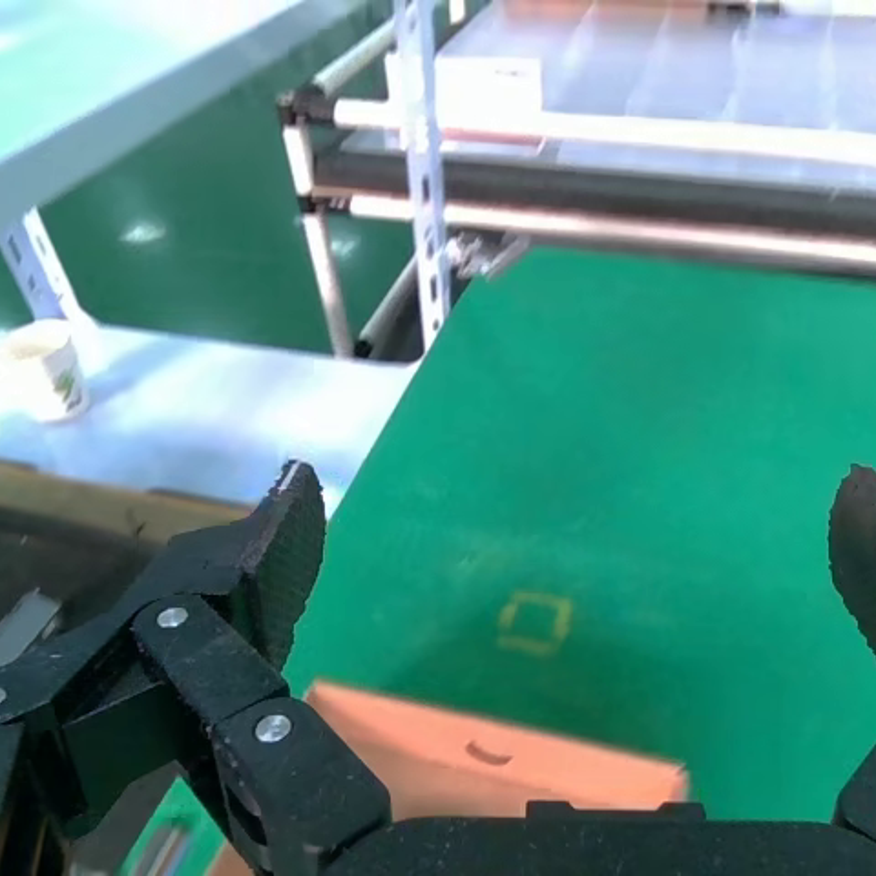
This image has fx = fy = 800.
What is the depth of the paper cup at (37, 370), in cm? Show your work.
Real size: about 9.8 cm
Endpoints: (25, 325), (51, 420)
Size in pixels = sqrt((51 - 25)^2 + (420 - 325)^2) = 98 px
Distance from the camera = focal length * real size / size in pixels = 800 * 9.8 / 98 = 80.0 cm
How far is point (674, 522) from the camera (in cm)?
52.2
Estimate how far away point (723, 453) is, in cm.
56.6
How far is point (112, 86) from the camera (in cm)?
32.3
